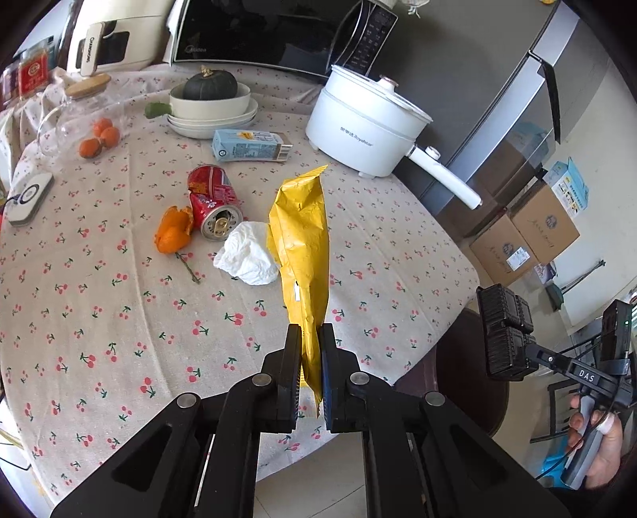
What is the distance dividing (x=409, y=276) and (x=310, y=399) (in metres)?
0.223

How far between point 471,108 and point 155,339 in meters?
0.748

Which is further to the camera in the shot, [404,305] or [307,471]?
[307,471]

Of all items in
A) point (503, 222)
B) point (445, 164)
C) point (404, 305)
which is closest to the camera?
point (404, 305)

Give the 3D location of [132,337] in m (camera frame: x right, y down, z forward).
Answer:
(-0.158, 0.061, 0.166)

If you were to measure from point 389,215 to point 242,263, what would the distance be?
0.946 feet

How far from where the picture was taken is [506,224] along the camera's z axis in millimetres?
965

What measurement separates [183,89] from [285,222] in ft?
1.378

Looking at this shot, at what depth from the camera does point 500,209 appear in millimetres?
1005

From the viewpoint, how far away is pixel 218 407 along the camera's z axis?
6.5 cm

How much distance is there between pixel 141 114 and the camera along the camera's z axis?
0.325 meters

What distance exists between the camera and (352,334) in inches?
9.35

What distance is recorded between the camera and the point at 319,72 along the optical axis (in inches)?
16.81

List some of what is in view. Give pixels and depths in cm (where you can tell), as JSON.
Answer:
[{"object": "light-blue drink carton", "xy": [250, 145], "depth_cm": 31.7}, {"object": "yellow wrapper", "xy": [303, 247], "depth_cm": 9.7}, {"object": "microwave", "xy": [259, 36]}, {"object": "crumpled white tissue", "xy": [249, 255], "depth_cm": 22.5}, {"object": "crushed red can", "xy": [212, 201], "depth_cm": 22.6}, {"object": "white electric pot", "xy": [364, 123], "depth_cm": 36.6}]

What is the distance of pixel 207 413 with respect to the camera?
0.199 feet

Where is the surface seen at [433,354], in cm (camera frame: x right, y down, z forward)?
(17.6, 12.4, 30.5)

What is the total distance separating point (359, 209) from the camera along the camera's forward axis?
1.245 ft

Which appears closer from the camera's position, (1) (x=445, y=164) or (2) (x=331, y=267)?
(2) (x=331, y=267)
